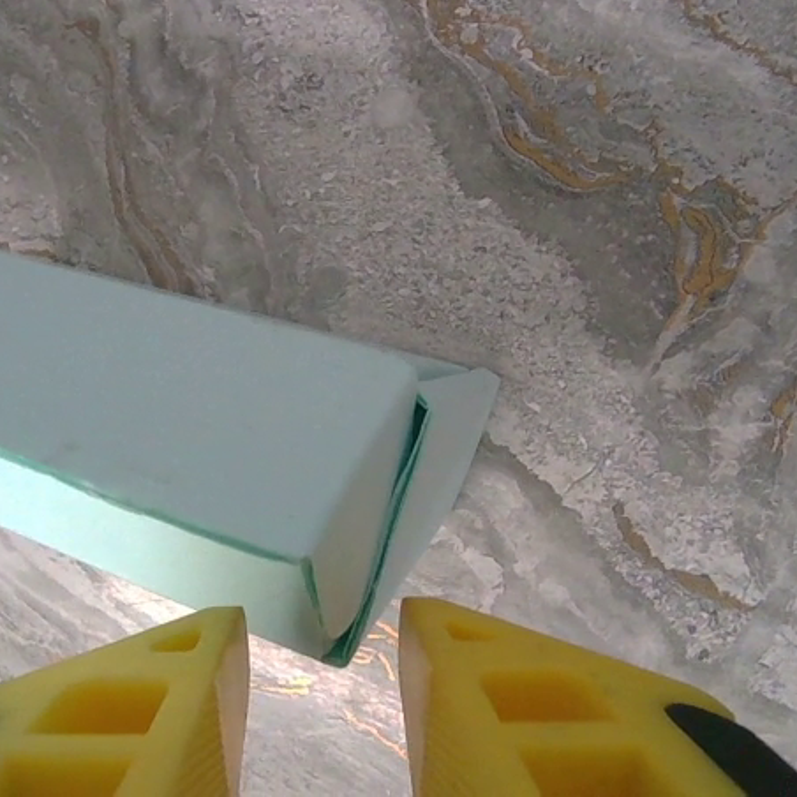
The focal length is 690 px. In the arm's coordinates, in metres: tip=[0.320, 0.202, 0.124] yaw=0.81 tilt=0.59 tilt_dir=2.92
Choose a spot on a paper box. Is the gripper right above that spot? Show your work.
Paper box: pixel (226, 457)
Going straight down, the gripper lands at: (332, 627)
Error right in the image ≈ -0.014 m
Error up in the image ≈ 0.024 m
Image right, in the arm's axes = (cos(yaw), sin(yaw)) = (cos(0.81), sin(0.81)) = (0.689, 0.724)
Image up, in the arm's axes = (-sin(yaw), cos(yaw)) = (-0.724, 0.689)
Move = error right × image right + error up × image up = -0.014 × (0.689, 0.724) + 0.024 × (-0.724, 0.689) = (-0.027, 0.006) m
Goal = tip + move = (0.320, 0.202) + (-0.027, 0.006) = (0.293, 0.208) m
Distance to move = √((-0.027)² + 0.006²) = 0.028 m
Lined up (within 0.02 m)? 0.028 ≥ 0.02, so no
